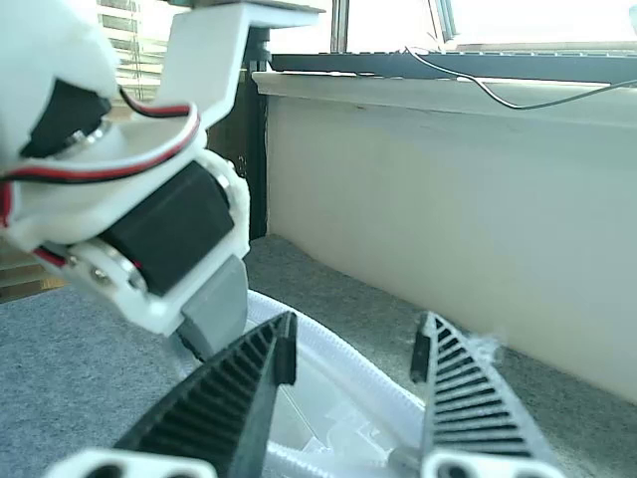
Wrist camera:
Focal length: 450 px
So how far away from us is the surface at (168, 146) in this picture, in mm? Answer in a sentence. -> The camera is 115 mm from the surface at (168, 146).
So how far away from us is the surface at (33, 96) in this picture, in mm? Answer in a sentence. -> The camera is 98 mm from the surface at (33, 96).
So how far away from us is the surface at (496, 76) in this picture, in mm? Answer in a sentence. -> The camera is 423 mm from the surface at (496, 76).
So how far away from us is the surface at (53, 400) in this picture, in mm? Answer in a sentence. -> The camera is 380 mm from the surface at (53, 400).
